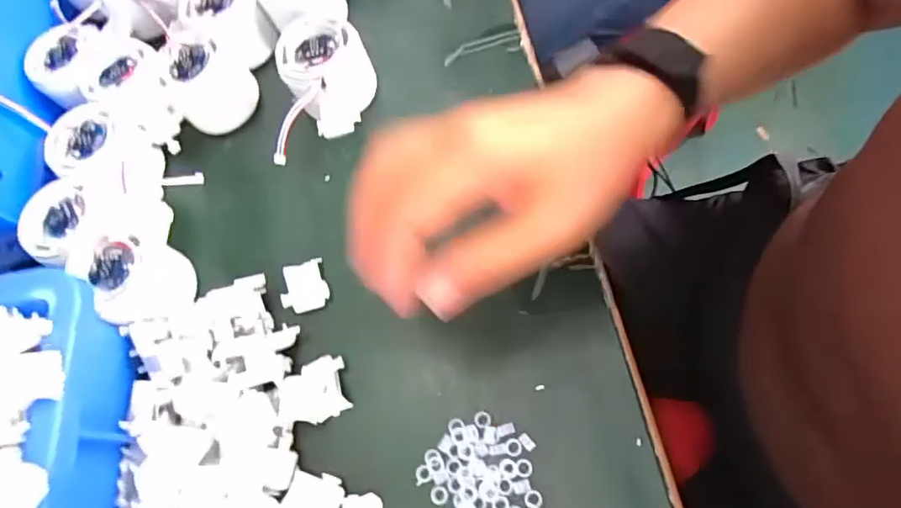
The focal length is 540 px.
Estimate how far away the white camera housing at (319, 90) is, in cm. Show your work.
Edge pixels: (350, 23), (275, 163)
Physical size ≈ 11.0 cm
Size in pixels = √((350 - 275)² + (163 - 23)²) = 159 px
Distance = focal length × physical size / size in pixels = 540 × 11.0 / 159 = 37.4 cm
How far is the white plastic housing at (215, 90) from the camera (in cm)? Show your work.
Edge pixels: (160, 50), (248, 120)
Physical size ≈ 8.4 cm
Size in pixels = √((248 - 160)² + (120 - 50)²) = 112 px
Distance = focal length × physical size / size in pixels = 540 × 8.4 / 112 = 40.5 cm
